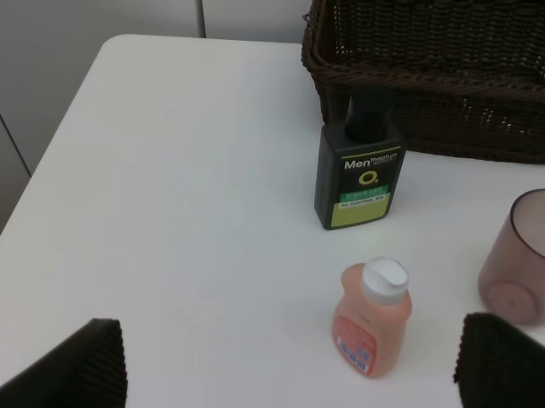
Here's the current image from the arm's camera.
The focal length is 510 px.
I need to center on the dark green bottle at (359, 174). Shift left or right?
right
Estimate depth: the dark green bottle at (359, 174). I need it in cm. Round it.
approximately 47 cm
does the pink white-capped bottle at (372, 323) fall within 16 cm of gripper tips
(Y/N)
N
